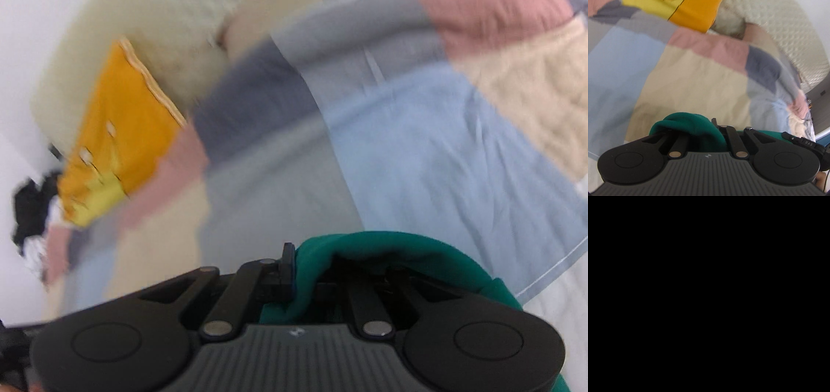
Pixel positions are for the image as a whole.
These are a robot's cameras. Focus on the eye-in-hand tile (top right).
Estimate the camera's range to the patchwork bed cover located at (686, 78). Give it in inches. A rough figure will do. Digits only. 7
distance camera the cream quilted headboard located at (799, 44)
Give it in inches. A rough figure will do. Digits only. 20
Does the surface at (675, 42) lie farther from the camera than the surface at (671, 67)? yes
Going by depth from the camera, is the surface at (657, 168) the nearer one relative to the surface at (623, 79)? yes
What's the z-distance of the surface at (660, 81) from the camera? Give it in inches. A rough figure will do. Digits only. 6
How far does the surface at (675, 10) lie from the point of view of this shot? Give it in inches. A rough figure will do. Digits only. 10
What is the distance between the camera and the surface at (708, 81)? Give it in inches. A rough figure will do. Digits only. 7
Estimate the true distance between the cream quilted headboard located at (799, 44) and the patchwork bed cover located at (686, 78). Give it in inches. A rough figure will do. Digits only. 30
